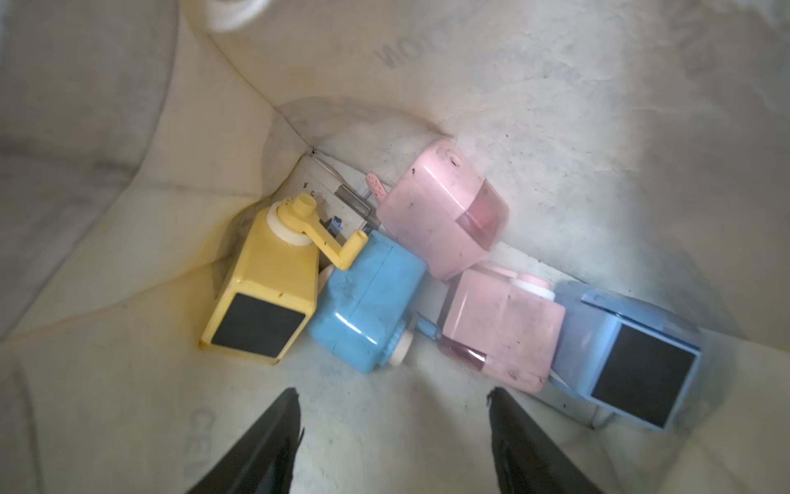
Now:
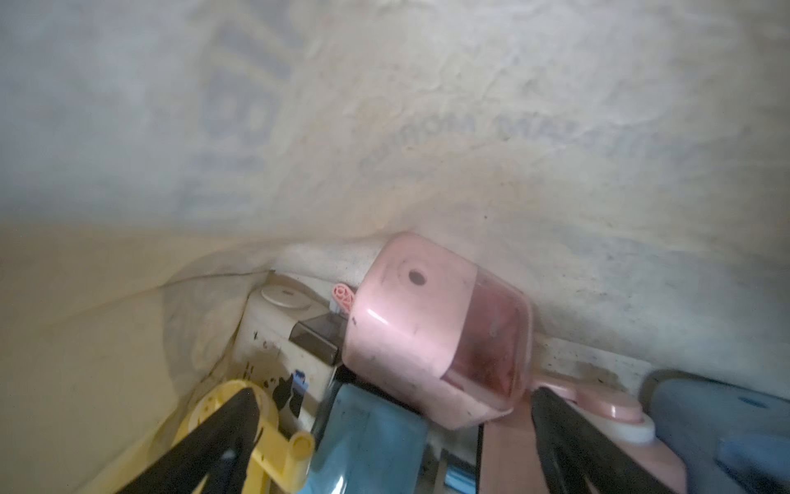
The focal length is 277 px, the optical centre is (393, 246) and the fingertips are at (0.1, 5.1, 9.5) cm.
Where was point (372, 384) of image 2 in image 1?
[393, 235]
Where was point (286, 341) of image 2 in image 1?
[332, 195]
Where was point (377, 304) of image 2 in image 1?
[431, 164]
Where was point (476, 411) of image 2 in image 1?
[468, 251]
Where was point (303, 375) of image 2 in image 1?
[340, 221]
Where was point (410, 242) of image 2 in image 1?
[450, 144]
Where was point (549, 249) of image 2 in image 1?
[534, 167]
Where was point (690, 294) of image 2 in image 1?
[596, 207]
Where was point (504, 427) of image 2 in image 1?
[477, 272]
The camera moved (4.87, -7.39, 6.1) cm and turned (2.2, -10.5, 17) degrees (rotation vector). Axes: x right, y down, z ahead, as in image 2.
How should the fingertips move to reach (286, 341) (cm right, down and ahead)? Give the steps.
In image 1: (332, 195)
Lens distortion: small, but non-square pixels can throw off triangulation
Depth ≈ 16.8 cm
Right of the camera ≈ -6.5 cm
Down from the camera ≈ 5.4 cm
Offset = (right, down, depth) - fingertips = (-6.5, 5.4, 16.8) - (0.1, 5.1, 9.5) = (-6.6, 0.3, 7.3) cm
Would the fingertips close on that exact spot? no
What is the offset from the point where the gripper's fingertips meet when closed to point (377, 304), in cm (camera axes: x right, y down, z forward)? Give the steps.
In image 1: (431, 164)
Lens distortion: small, but non-square pixels can throw off triangulation
Depth ≈ 11.3 cm
Right of the camera ≈ -0.6 cm
Down from the camera ≈ 2.2 cm
Offset = (right, down, depth) - fingertips = (-0.6, 2.2, 11.3) - (0.1, 5.1, 9.5) = (-0.7, -2.9, 1.8) cm
Would the fingertips close on that exact spot? no
